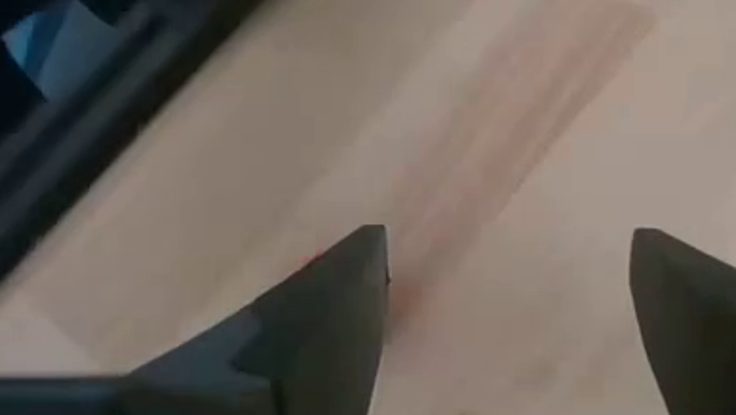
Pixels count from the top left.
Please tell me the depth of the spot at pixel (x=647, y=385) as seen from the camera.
The camera is 16.8 centimeters from the spot at pixel (x=647, y=385).
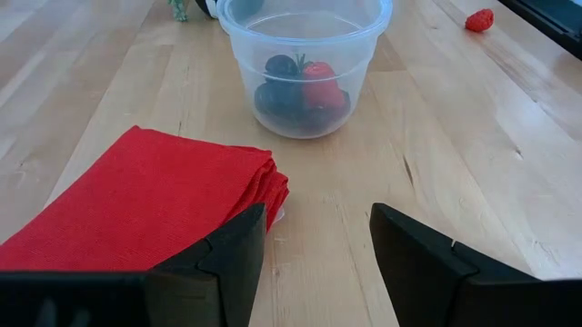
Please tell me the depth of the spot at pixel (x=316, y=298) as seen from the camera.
The camera is 14.9 centimeters from the spot at pixel (x=316, y=298).
